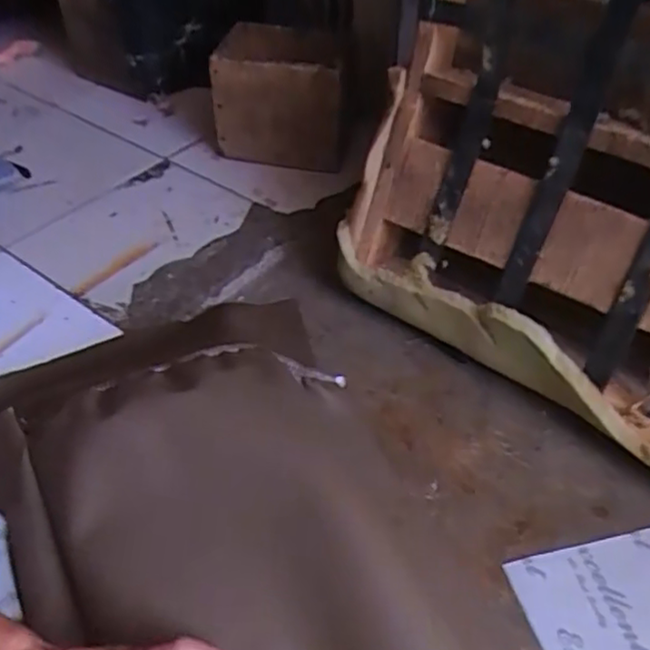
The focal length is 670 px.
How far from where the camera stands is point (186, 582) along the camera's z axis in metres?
0.502

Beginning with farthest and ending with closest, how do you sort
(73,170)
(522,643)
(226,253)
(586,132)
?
(73,170), (226,253), (586,132), (522,643)

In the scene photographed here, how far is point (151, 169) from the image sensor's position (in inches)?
39.85

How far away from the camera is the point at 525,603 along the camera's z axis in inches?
22.64

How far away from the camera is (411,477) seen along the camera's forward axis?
2.154ft

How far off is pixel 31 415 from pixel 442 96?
20.90 inches

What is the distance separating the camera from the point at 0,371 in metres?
0.745

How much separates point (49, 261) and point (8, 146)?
30.0 centimetres

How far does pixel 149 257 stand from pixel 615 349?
572 mm

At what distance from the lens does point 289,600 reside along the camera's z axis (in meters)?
0.484

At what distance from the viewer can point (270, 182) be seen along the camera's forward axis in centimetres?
100.2

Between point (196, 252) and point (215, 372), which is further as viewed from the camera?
point (196, 252)

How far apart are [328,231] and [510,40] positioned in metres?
0.370

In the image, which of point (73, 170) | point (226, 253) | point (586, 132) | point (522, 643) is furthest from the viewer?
point (73, 170)

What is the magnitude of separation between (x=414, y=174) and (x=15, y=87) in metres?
0.813

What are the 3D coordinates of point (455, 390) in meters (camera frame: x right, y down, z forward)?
(0.143, 0.072, 0.731)

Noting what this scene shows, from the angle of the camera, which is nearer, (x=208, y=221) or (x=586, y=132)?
(x=586, y=132)

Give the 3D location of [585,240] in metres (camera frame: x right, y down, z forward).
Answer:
(0.259, -0.085, 0.663)

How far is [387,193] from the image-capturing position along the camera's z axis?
0.757 metres

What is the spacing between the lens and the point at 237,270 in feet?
2.800

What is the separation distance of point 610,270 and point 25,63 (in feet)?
3.466

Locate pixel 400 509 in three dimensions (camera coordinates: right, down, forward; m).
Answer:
(0.067, 0.163, 0.586)

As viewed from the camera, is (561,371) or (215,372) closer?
(215,372)
